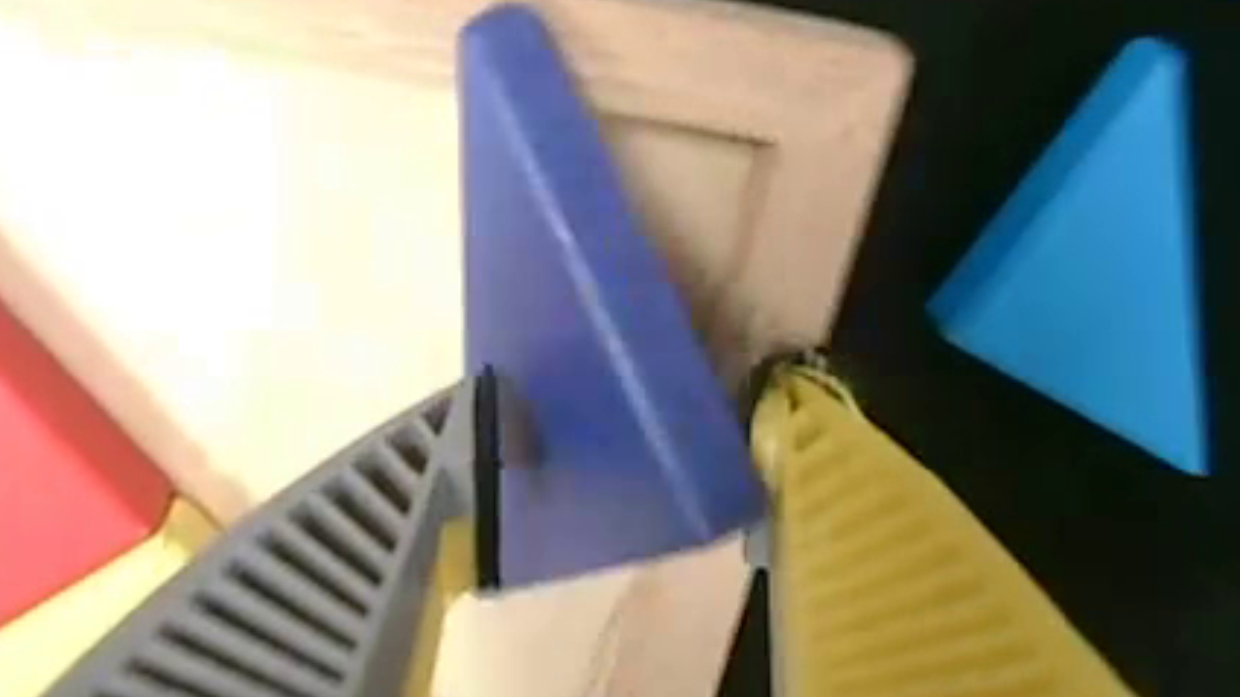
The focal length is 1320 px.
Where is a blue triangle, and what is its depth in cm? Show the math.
Pixel: (1075, 293)
Opposite edges: (959, 267), (1195, 255)
Apparent size = sqrt((1195 - 959)^2 + (267 - 255)^2) = 236 px
Real size ≈ 2.2 cm
Depth = focal length * real size / apparent size = 1320 * 2.2 / 236 = 12.3 cm
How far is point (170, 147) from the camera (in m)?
0.120
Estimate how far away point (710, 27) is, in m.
0.114
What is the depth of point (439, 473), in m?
0.108
